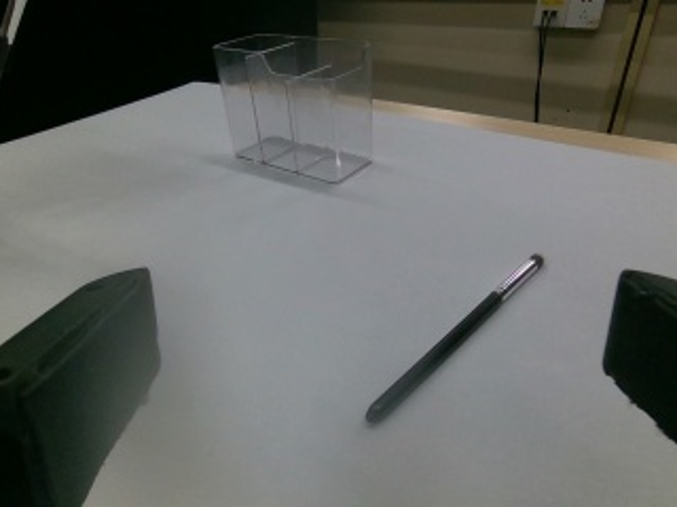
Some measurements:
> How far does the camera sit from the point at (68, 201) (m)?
Looks like 0.386 m.
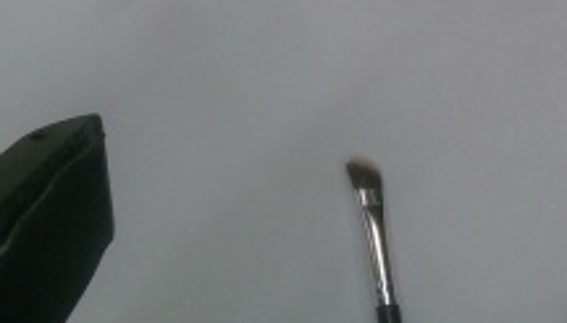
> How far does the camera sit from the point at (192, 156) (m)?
Looks like 0.215 m.
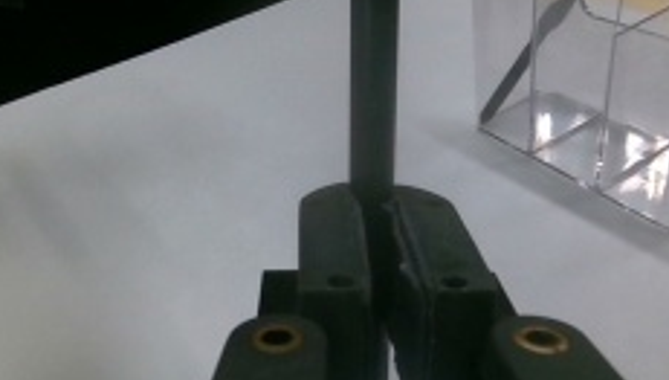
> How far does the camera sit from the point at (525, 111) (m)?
Looks like 0.312 m.
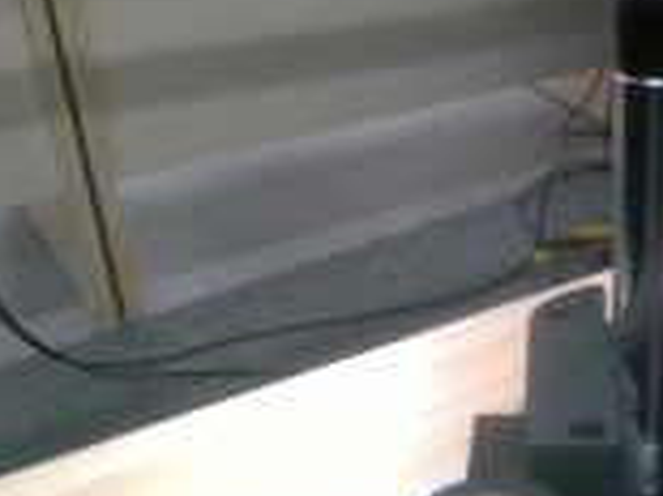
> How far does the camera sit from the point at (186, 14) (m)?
Looks like 1.371 m.
